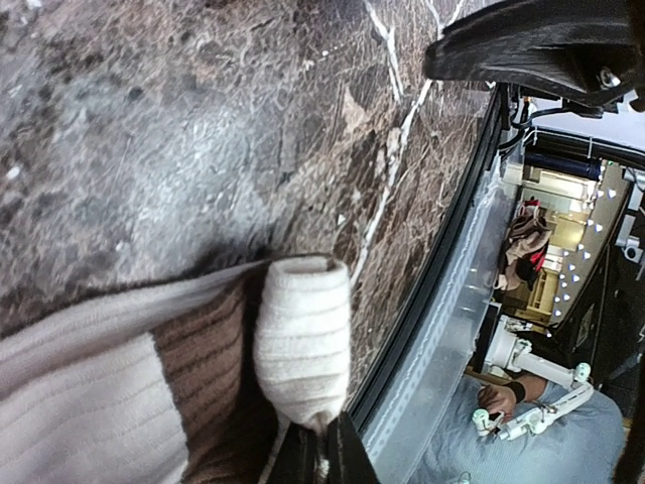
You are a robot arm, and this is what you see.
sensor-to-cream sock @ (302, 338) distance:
3.0in
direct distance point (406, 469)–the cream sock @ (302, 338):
19.8in
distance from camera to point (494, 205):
15.2in
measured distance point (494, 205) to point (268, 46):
15.3in
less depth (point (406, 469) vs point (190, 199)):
point (190, 199)
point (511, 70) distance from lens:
3.0in
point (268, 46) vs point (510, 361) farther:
point (510, 361)
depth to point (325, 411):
3.2in
